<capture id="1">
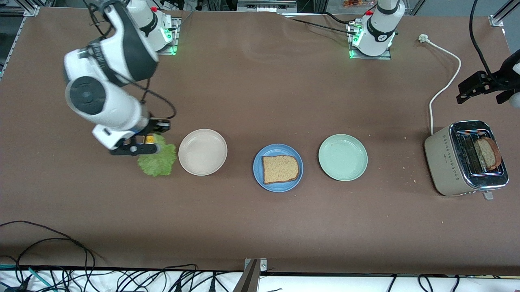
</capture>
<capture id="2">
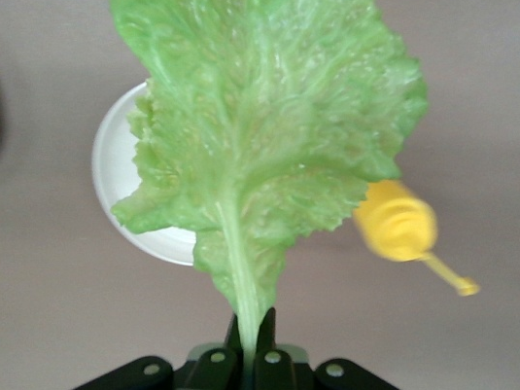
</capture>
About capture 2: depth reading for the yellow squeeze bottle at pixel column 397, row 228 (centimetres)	26.2
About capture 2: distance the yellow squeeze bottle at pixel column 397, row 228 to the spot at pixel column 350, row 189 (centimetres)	13.0
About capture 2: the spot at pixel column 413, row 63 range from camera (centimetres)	13.7
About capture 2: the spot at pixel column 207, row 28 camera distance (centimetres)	13.2
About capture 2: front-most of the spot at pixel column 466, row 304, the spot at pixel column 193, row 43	spot at pixel column 193, row 43
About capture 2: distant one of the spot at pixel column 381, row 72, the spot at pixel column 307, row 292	spot at pixel column 307, row 292
